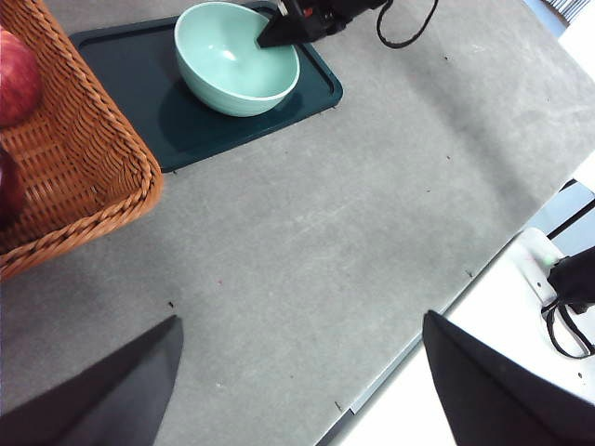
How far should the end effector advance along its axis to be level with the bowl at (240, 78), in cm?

37.7 centimetres

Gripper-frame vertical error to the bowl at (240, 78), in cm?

5.8 centimetres up

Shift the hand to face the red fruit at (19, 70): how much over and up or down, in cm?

19.8 centimetres to the left, then 6.8 centimetres up

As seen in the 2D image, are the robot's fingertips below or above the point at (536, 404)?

above

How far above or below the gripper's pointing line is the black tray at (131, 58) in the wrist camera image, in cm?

7.8 centimetres up

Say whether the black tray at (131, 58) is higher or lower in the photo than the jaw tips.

higher

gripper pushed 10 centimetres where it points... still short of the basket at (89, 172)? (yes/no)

yes

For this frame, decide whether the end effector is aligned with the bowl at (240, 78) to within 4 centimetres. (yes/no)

no

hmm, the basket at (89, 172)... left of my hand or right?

left

